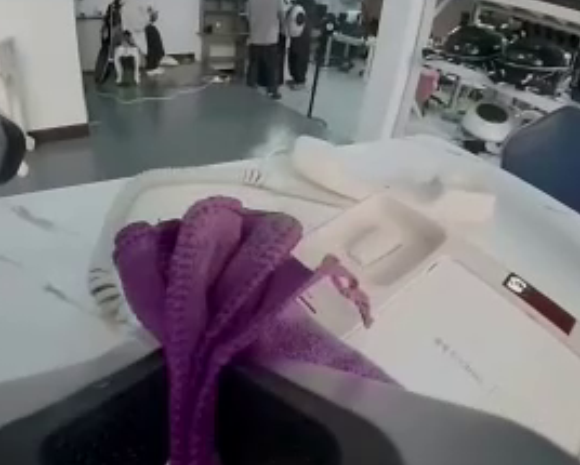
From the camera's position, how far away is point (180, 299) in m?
0.096

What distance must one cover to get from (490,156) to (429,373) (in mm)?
1976

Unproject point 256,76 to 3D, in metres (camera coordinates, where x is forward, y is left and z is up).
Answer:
(3.891, 0.368, 1.995)

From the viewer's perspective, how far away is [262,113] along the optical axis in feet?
10.092

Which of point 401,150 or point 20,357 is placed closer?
point 20,357

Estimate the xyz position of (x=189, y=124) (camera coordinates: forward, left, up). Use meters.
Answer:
(2.545, 0.826, 0.913)

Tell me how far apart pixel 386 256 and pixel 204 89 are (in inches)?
152.35

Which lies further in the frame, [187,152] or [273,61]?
[273,61]

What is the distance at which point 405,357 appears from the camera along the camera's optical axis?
0.425 feet

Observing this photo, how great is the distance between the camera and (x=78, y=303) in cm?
17.3

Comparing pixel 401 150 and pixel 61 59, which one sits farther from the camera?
pixel 61 59

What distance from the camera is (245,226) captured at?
0.109 m

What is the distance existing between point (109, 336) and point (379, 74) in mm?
2159

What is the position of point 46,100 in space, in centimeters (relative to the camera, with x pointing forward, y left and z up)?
(163.2, 157.4, 85.8)

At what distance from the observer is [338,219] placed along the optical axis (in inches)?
7.45

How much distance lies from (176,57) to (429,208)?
15.165 ft

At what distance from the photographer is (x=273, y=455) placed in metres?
0.082

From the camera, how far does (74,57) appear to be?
62.57 inches

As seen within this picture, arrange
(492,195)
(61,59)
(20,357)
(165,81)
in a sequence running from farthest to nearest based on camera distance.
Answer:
(165,81), (61,59), (492,195), (20,357)

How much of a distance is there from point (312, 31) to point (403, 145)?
388.7cm

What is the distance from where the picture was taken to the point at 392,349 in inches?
5.21

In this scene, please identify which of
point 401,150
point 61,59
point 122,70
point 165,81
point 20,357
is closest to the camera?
point 20,357

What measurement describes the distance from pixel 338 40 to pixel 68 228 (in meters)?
4.542
